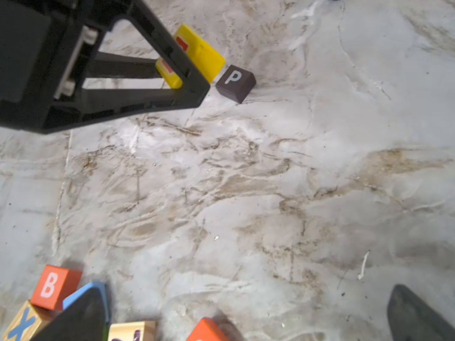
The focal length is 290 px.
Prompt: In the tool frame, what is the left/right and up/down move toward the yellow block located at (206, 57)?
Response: left by 0.024 m, then up by 0.053 m

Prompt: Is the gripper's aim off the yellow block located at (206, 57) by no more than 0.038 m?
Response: no

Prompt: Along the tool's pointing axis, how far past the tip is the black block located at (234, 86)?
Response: approximately 0.216 m

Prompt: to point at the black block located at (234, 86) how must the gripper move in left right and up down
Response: left by 0.015 m, then up by 0.001 m

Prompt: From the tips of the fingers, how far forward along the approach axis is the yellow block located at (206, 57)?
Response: approximately 0.098 m

